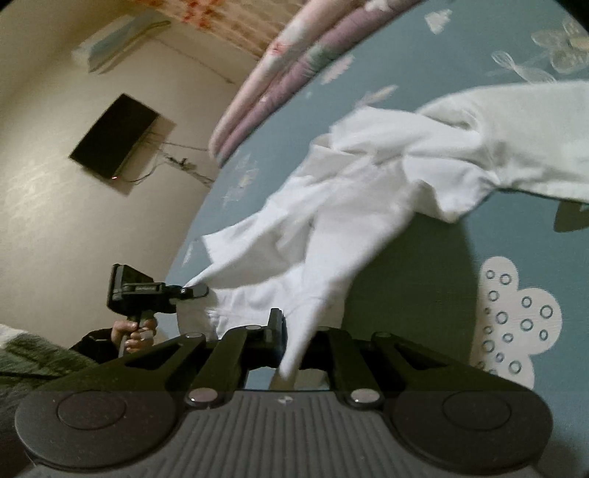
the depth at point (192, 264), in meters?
0.956 meters
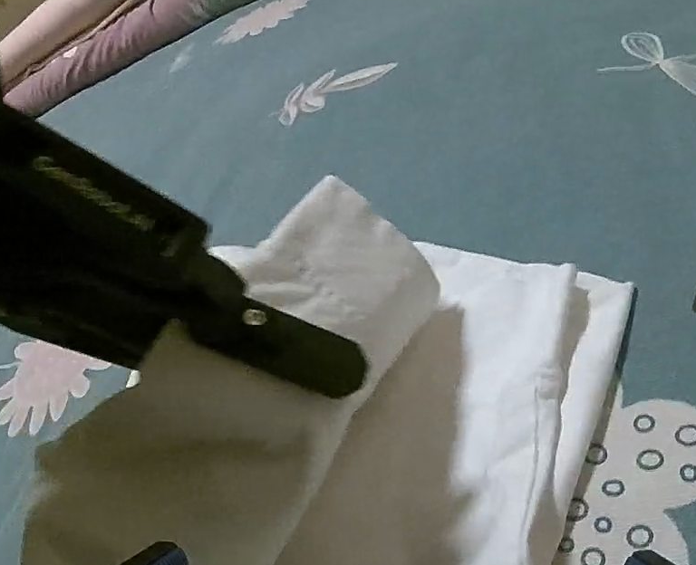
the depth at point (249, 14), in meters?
0.955 meters
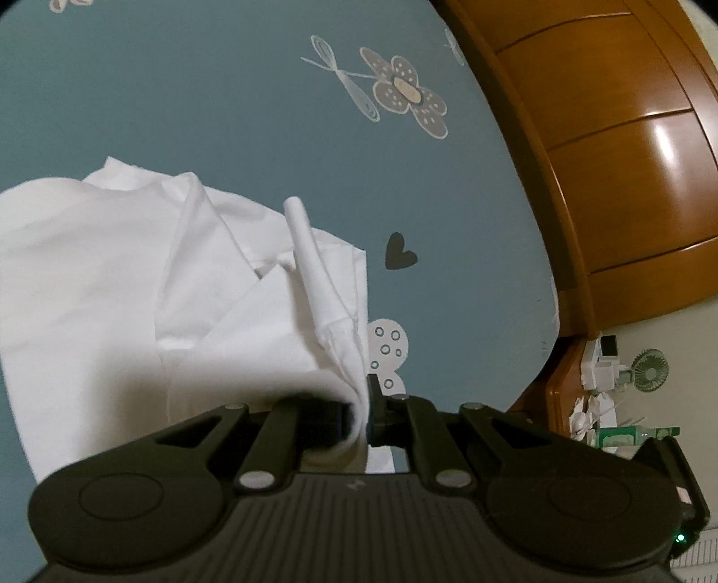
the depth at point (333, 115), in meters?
0.289 meters
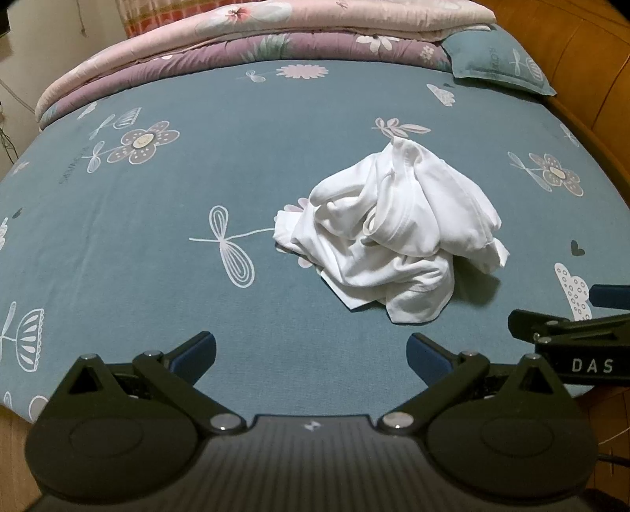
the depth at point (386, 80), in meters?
0.677 meters
